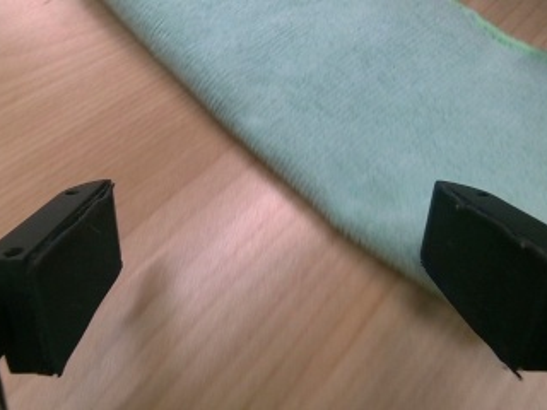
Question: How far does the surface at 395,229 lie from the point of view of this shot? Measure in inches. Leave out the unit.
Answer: 4.9

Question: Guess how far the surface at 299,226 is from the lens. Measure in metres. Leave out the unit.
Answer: 0.130

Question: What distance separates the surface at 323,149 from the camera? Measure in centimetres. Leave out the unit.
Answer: 14.1

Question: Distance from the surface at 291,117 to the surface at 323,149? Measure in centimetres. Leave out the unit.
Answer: 1.9

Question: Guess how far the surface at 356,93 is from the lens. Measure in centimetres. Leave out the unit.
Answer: 15.2

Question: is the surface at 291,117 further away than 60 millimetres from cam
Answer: yes

